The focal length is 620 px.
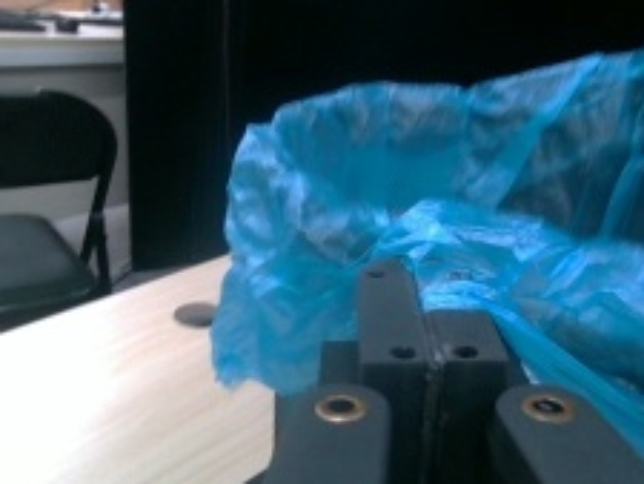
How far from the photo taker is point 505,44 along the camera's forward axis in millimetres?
1340

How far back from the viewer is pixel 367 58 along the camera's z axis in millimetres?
1580

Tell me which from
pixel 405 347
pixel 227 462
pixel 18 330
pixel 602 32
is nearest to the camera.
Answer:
pixel 405 347

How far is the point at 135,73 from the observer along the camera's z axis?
1.59 metres

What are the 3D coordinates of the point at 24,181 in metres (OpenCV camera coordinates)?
(-0.481, -0.096, 1.031)

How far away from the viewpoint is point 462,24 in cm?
139.3

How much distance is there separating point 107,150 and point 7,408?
69.1cm

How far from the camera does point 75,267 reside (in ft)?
3.79

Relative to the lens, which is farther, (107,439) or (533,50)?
(533,50)

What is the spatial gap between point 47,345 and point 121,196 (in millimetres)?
1412

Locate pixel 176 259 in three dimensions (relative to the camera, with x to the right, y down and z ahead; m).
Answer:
(-0.434, 0.053, 1.881)

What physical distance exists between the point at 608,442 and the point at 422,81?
1.50 meters

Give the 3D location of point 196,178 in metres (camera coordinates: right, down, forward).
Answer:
(-0.354, -0.177, 1.789)

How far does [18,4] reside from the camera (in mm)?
1904

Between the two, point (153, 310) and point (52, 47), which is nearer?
point (153, 310)

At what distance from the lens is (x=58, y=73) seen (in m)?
1.68

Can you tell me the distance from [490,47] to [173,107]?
824mm

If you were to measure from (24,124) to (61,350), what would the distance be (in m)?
0.55

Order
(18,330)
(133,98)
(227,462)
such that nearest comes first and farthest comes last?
1. (227,462)
2. (18,330)
3. (133,98)

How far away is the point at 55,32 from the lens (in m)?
1.71

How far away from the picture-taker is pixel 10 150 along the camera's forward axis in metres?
0.97

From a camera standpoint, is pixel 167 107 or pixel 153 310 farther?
pixel 167 107

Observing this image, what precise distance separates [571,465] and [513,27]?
140.0cm
